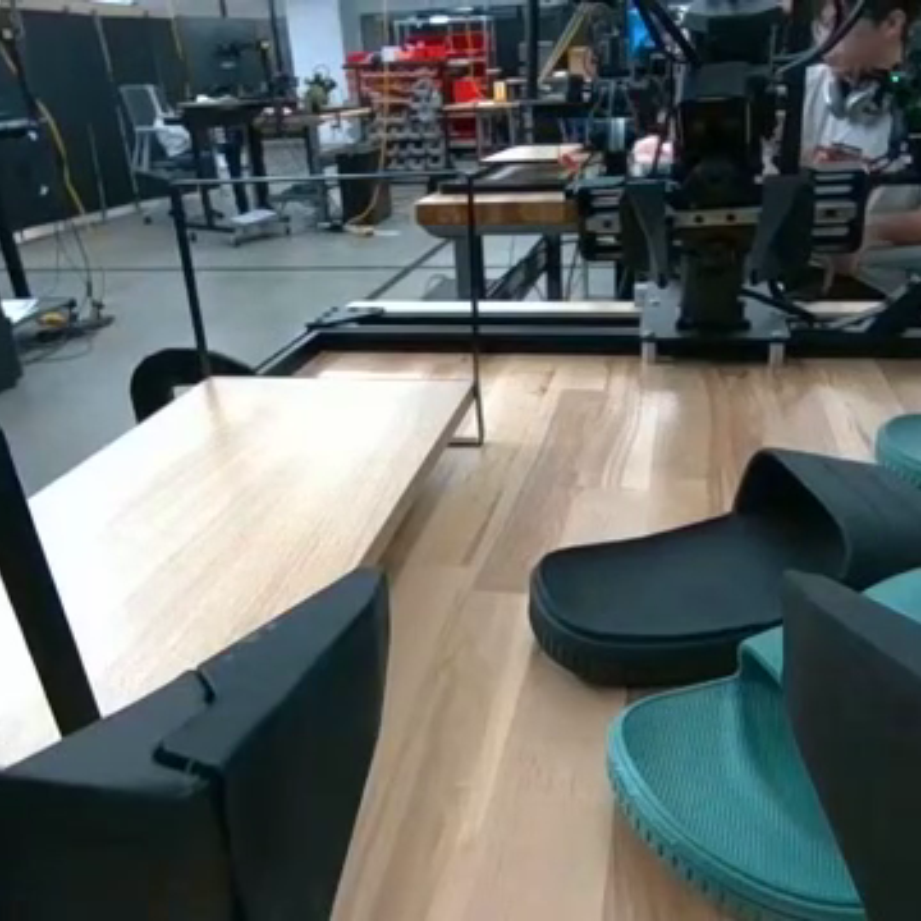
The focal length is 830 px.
How far is the black slide from where the fingertips are? Around 12.0 inches.
Along the approach axis only, how far from the fingertips to the shelf board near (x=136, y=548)? Around 10.4 inches.
Work out how far left or right the shelf board is from the claw. 7.7 inches left.
